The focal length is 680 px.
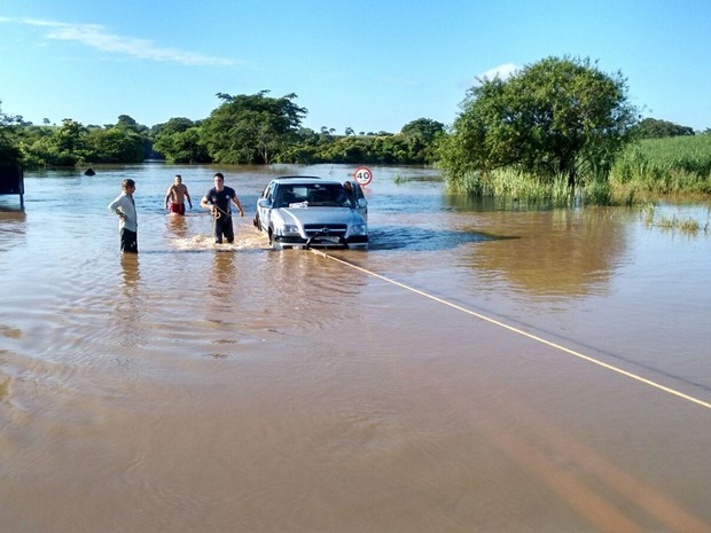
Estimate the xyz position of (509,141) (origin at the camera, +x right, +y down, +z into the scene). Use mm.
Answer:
(6671, -5406, 29234)

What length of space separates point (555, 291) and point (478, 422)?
522 centimetres

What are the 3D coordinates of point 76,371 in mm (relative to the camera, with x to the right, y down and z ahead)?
(-2346, 887, 5680)

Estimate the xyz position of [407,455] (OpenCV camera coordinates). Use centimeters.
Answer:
(32, 116, 415)

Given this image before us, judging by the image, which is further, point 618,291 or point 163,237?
point 163,237

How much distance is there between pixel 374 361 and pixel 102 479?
2803mm

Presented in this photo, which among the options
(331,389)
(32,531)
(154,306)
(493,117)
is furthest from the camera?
(493,117)

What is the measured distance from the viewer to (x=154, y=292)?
29.9ft

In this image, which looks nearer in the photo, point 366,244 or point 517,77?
point 366,244

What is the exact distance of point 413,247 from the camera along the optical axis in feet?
47.7

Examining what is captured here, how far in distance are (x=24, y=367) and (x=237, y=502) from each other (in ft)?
10.3

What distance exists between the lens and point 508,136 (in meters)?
29.3

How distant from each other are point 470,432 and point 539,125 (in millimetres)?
26676

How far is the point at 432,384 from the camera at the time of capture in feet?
17.9

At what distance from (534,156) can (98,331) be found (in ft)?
85.1

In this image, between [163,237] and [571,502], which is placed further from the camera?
[163,237]

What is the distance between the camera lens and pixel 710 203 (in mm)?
25750

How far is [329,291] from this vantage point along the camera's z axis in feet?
30.5

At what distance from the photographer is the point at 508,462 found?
4.06 m

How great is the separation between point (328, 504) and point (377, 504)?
26 centimetres

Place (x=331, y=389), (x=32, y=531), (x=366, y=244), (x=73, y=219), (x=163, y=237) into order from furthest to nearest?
1. (x=73, y=219)
2. (x=163, y=237)
3. (x=366, y=244)
4. (x=331, y=389)
5. (x=32, y=531)

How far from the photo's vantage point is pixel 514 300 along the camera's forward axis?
8852 mm

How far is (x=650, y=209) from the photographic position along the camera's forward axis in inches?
817
